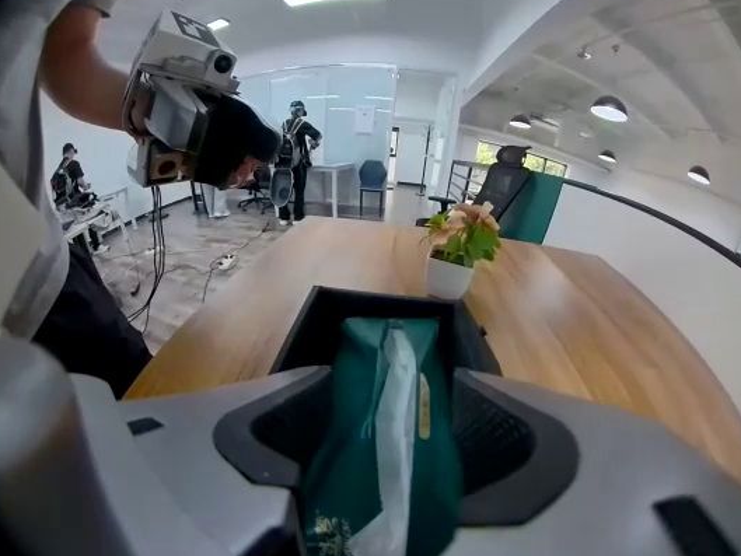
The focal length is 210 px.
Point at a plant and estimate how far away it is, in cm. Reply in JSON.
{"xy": [462, 237], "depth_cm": 27.4}
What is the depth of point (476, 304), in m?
0.33
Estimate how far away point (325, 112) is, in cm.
300.0
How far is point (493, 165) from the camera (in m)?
1.55
